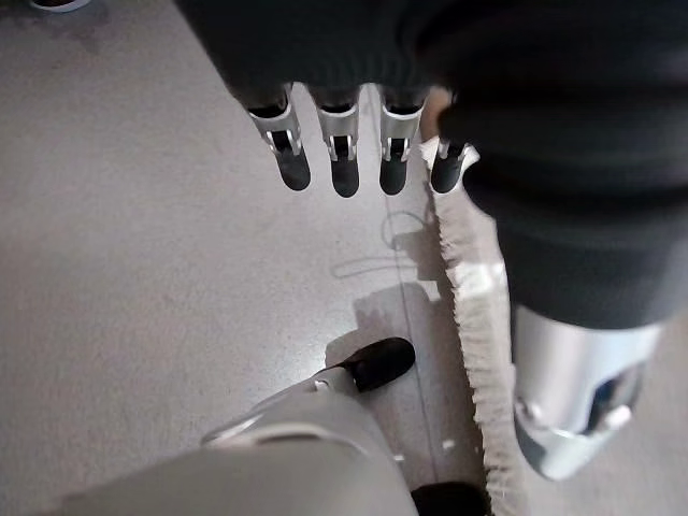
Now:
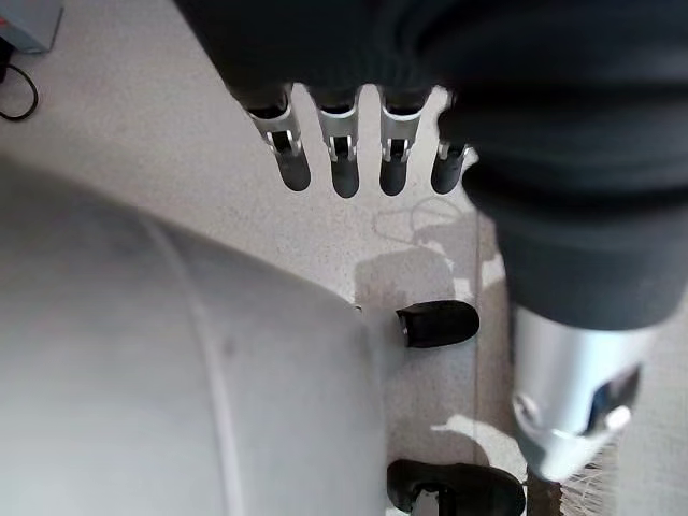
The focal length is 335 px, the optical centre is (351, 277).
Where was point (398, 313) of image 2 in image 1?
[343, 366]
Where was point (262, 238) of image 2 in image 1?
[202, 318]
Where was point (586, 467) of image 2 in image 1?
[500, 474]
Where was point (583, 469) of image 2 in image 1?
[498, 477]
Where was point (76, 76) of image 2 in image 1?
out of view
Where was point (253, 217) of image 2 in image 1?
[189, 300]
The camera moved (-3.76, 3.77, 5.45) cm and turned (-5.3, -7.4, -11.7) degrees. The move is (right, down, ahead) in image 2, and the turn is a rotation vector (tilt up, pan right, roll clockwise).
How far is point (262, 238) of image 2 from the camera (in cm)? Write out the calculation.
Match in image 1: (202, 318)
Lens distortion: small
Without the rotation = (202, 318) rotated by (5.3, 7.4, 11.7) degrees = (250, 261)
Disparity in y = 261 - 238 = 23 px
Pixels from centre = 261 - 277 = -16 px
Depth = (focal length · move down - pixels from centre · move ahead) / disparity = (335 · 3.77 - (-16) · 5.45) / 23 = (1262.95 - (-87.2)) / 23 = 1350.15 / 23 = 58.7 cm
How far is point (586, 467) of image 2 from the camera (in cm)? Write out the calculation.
Match in image 1: (500, 474)
Lens distortion: small
Without the rotation = (500, 474) rotated by (5.3, 7.4, 11.7) degrees = (504, 475)
Disparity in x = 504 - 586 = -82 px
Pixels from centre = 504 - 351 = 153 px
Depth = (focal length · move right - pixels from centre · move ahead) / disparity = (335 · (-3.76) - 153 · 5.45) / (-82) = (-1259.6 - 833.85) / (-82) = -2093.45 / (-82) = 25.5 cm
